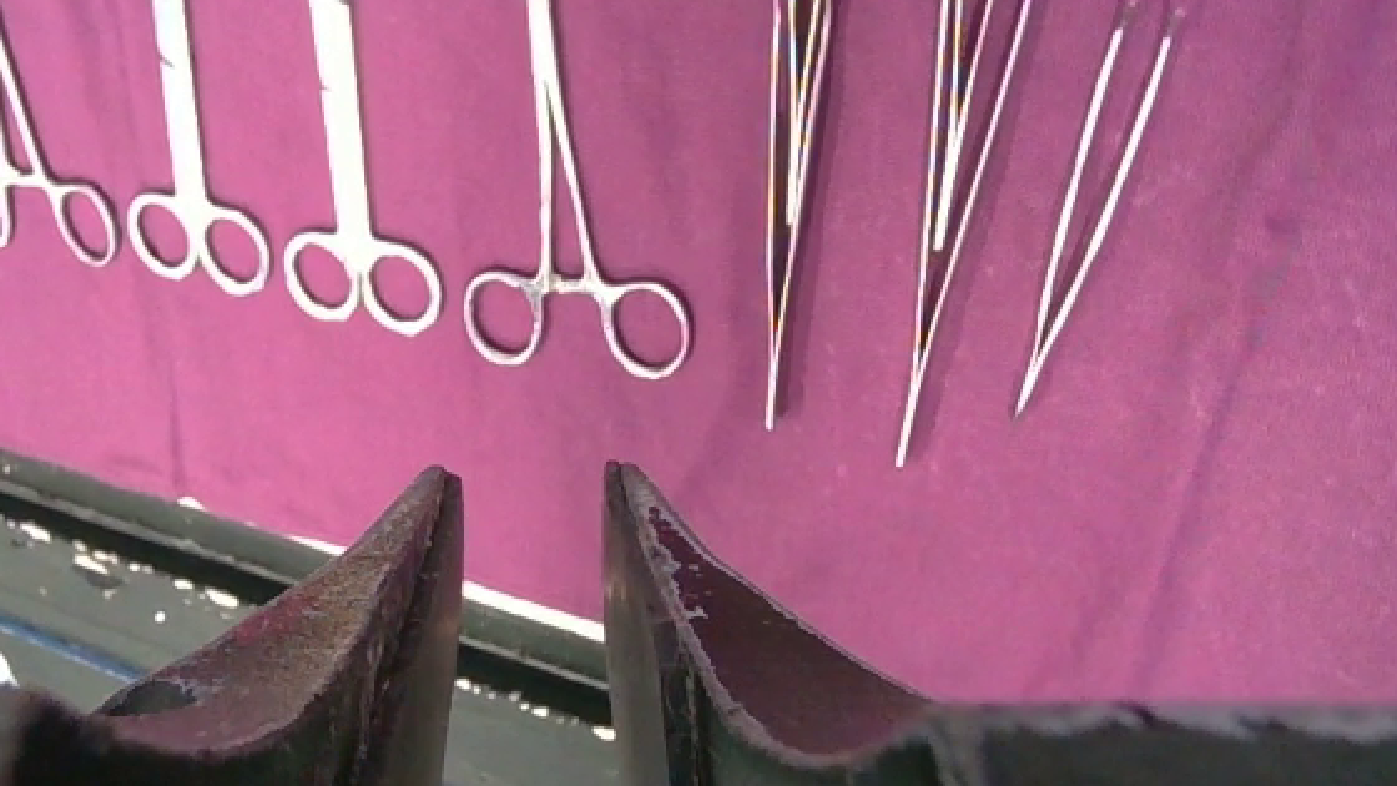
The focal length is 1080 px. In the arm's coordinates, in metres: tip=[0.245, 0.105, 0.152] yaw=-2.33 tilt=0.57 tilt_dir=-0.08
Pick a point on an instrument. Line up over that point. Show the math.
Instrument: at (547, 283)
Going straight down, the gripper lands at: (748, 199)
Error right in the picture ≈ -0.053 m
Error up in the picture ≈ -0.031 m
Picture right, in the arm's axes = (cos(yaw), sin(yaw)) = (cos(-2.33), sin(-2.33)) = (-0.688, -0.725)
Picture up, in the arm's axes = (-sin(yaw), cos(yaw)) = (0.725, -0.688)
Move = error right × picture right + error up × picture up = -0.053 × (-0.688, -0.725) + (-0.031) × (0.725, -0.688) = (0.014, 0.060) m
Goal = tip + move = (0.245, 0.105) + (0.014, 0.060) = (0.259, 0.165) m
Length of the move = √(0.014² + 0.060²) = 0.062 m
Lined up before the move (within 0.02 m)? 0.062 ≥ 0.02, so no
